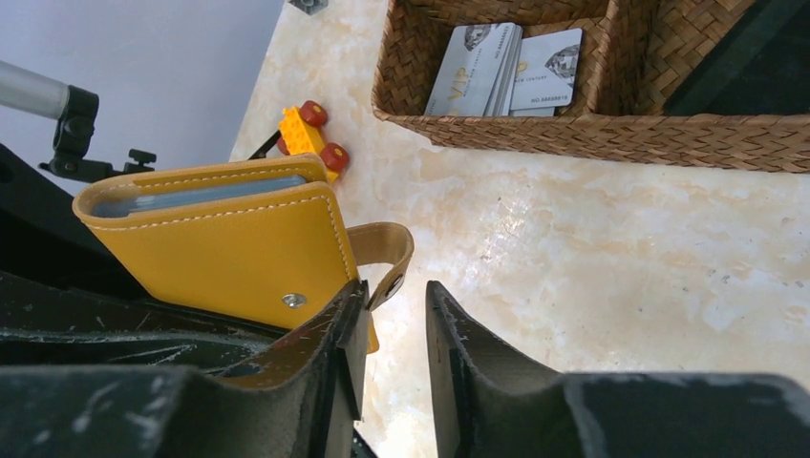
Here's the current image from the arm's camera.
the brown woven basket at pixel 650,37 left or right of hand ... Right
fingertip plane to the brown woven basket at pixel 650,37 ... 169 mm
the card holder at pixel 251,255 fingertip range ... 50 mm
